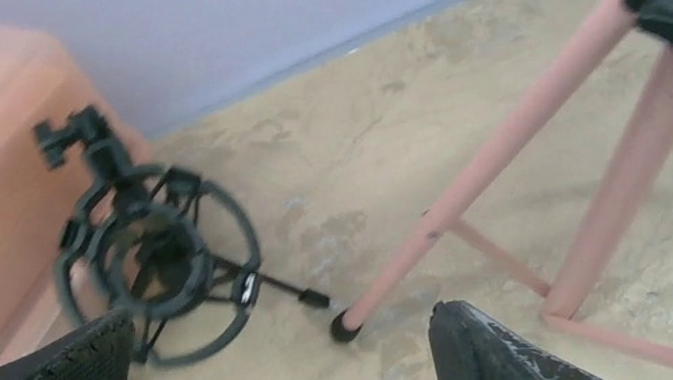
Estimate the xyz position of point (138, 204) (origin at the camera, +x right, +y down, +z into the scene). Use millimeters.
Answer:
(-95, 7, 276)

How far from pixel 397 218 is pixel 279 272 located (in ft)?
0.343

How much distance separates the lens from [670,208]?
0.455m

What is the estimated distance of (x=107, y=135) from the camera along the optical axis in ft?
0.956

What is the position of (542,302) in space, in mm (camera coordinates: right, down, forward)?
(147, 81, 417)

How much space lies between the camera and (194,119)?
1.860 feet

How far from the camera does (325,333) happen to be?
1.373ft

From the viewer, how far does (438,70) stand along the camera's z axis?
0.574 meters

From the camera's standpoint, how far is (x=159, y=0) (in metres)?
0.508

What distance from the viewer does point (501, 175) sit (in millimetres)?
490

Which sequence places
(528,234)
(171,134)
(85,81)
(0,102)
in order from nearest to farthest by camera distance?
(0,102)
(85,81)
(528,234)
(171,134)

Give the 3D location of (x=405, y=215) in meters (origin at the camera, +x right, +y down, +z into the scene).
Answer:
(0.055, 0.021, 0.475)

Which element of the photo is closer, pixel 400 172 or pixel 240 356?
pixel 240 356

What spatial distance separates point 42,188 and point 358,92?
0.323 meters

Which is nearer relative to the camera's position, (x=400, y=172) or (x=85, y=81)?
(x=85, y=81)

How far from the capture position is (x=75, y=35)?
0.491 metres

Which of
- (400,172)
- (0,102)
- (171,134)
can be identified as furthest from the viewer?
(171,134)

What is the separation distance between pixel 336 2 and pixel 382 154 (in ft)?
0.611

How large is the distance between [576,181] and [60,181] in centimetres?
38.4

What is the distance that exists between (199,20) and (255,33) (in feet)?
0.194

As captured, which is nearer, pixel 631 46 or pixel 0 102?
pixel 0 102

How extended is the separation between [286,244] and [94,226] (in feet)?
0.685

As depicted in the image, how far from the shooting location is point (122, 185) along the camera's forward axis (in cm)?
28.6
